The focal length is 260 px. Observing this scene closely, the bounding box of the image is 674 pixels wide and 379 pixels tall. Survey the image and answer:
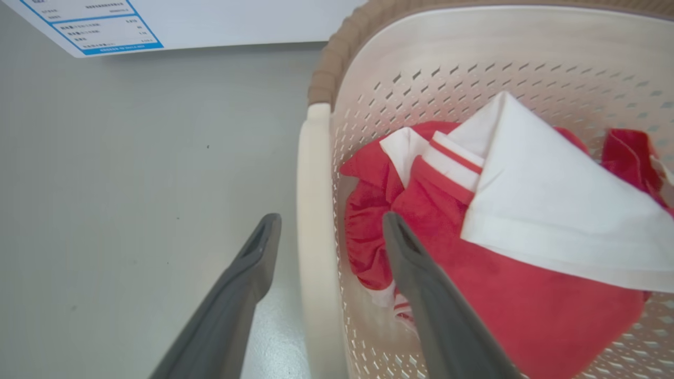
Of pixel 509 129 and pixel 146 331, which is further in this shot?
pixel 146 331

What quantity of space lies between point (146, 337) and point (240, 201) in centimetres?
13.8

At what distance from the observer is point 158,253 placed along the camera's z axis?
219mm

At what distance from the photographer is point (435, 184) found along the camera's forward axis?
145mm

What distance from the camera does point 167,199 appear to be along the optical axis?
226 mm

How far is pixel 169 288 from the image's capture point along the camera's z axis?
215mm

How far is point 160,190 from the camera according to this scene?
22.7 cm

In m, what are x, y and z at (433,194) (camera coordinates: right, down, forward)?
(0.057, 0.008, 0.147)

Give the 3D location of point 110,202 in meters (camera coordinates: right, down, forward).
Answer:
(-0.201, 0.020, 0.223)

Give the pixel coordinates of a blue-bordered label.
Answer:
[90, 26]

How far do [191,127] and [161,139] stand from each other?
28 mm

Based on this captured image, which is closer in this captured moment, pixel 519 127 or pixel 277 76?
pixel 519 127

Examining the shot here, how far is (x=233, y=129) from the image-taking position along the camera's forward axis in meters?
0.24

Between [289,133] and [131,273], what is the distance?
0.18 m

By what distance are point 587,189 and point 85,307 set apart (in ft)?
1.22

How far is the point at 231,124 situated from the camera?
0.776ft

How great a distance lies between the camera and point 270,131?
0.24 meters
